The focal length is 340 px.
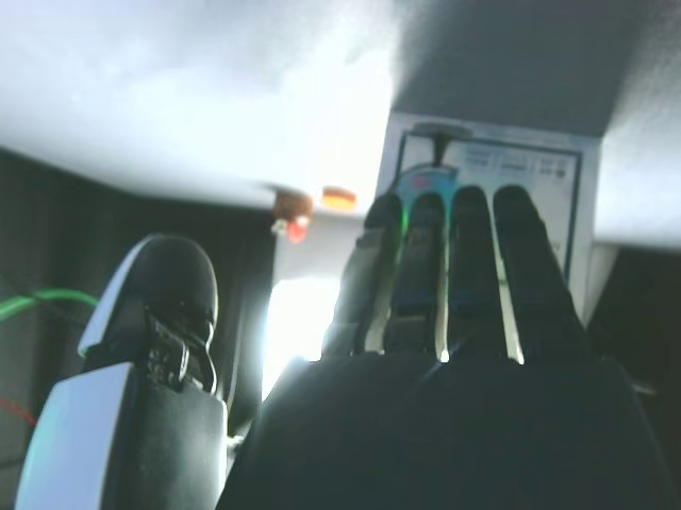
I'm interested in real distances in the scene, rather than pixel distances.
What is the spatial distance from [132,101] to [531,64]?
0.326 m

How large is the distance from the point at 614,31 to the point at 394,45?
0.329ft

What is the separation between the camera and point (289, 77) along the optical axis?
227 millimetres

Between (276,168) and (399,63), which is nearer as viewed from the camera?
(399,63)

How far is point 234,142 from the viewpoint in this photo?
1.144 ft

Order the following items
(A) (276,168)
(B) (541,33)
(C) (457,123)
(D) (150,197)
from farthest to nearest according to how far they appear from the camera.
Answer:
(D) (150,197) > (A) (276,168) > (C) (457,123) > (B) (541,33)

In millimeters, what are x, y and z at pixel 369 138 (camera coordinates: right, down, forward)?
(8, -103, 282)

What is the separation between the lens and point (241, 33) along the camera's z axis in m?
0.197

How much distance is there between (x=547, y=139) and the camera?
22.0cm

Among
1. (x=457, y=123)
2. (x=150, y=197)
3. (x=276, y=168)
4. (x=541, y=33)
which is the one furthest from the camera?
(x=150, y=197)

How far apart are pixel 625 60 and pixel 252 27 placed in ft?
0.625

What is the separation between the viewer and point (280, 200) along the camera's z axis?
486mm

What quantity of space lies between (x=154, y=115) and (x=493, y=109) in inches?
11.96

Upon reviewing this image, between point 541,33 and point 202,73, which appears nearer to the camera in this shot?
point 541,33

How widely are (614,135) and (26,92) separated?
0.516 m

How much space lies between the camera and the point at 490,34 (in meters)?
0.163

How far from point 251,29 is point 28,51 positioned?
0.214m

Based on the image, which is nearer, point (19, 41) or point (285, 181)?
point (19, 41)

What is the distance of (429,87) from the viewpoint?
0.207 metres

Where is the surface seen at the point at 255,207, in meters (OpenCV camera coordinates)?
(-0.175, -0.095, 0.578)

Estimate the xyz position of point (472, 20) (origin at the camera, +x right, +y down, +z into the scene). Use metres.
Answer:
(0.052, -0.112, 0.158)

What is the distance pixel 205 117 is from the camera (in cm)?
30.9

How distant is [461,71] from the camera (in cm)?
19.0
